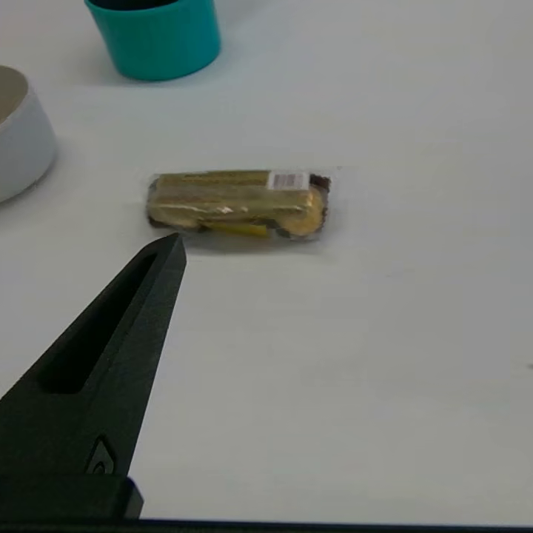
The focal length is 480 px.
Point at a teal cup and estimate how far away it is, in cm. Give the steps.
Position in the image: (158, 37)
Endpoints: (104, 41), (220, 41)
Apparent size = 220 - 104 = 116 px
True size ≈ 10.4 cm
Depth = focal length * true size / apparent size = 480 * 10.4 / 116 = 43.0 cm
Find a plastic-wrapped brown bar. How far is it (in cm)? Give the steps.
Position in the image: (238, 203)
Endpoints: (147, 197), (327, 207)
Apparent size = sqrt((327 - 147)^2 + (207 - 197)^2) = 180 px
True size ≈ 11.3 cm
Depth = focal length * true size / apparent size = 480 * 11.3 / 180 = 30.1 cm
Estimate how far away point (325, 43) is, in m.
0.489
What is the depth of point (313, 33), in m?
0.503
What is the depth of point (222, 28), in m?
0.522
